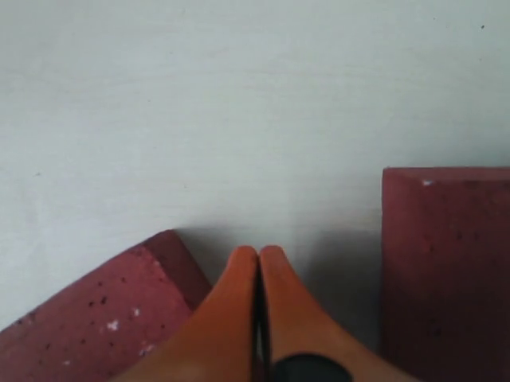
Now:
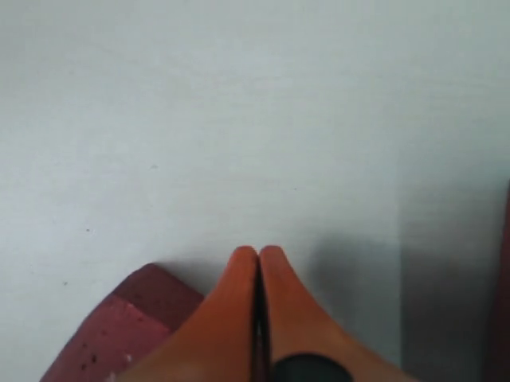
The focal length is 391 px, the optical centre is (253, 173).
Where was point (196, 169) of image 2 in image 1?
[78, 178]
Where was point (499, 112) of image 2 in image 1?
[383, 101]
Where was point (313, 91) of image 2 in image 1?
[197, 90]
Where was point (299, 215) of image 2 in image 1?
[188, 217]
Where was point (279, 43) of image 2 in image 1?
[159, 43]
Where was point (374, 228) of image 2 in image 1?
[265, 225]
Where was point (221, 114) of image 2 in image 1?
[101, 118]
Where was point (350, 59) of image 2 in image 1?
[232, 56]
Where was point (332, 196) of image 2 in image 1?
[222, 195]
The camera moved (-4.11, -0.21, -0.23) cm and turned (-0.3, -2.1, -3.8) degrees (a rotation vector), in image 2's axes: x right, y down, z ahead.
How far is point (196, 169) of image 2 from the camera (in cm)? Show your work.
Same point in image 1: (78, 178)
Lens distortion: small
Corrected for the turn = (78, 178) rotated by (0.3, 2.1, 3.8) degrees = (95, 165)
Parallax in x = 95 - 196 = -101 px
Pixels from centre = 95 - 253 = -158 px
Depth = (focal length * move right - pixels from centre * move ahead) / parallax = (391 * (-4.11) - (-158) * (-0.23)) / (-101) = (-1607.01 - 36.34) / (-101) = -1643.35 / (-101) = 16.3 cm
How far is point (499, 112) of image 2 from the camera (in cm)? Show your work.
Same point in image 1: (383, 101)
Lens distortion: small
Corrected for the turn = (383, 101) rotated by (0.3, 2.1, 3.8) degrees = (404, 107)
Parallax in x = 404 - 499 = -95 px
Pixels from centre = 404 - 253 = 151 px
Depth = (focal length * move right - pixels from centre * move ahead) / parallax = (391 * (-4.11) - 151 * (-0.23)) / (-95) = (-1607.01 - (-34.73)) / (-95) = -1572.28 / (-95) = 16.6 cm
